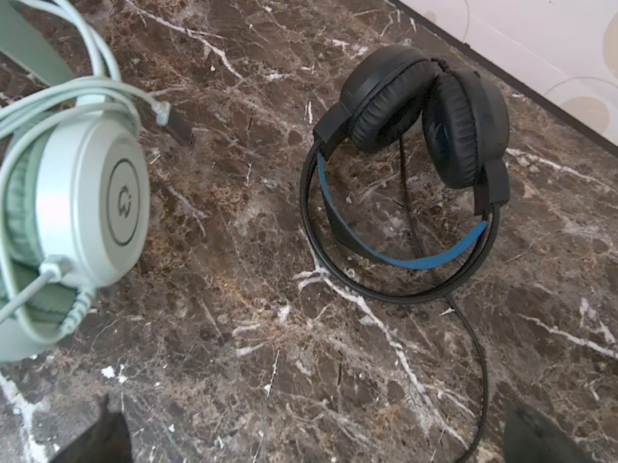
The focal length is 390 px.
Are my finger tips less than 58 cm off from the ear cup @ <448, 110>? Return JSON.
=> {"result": true}
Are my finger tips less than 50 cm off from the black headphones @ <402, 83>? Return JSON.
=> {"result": true}
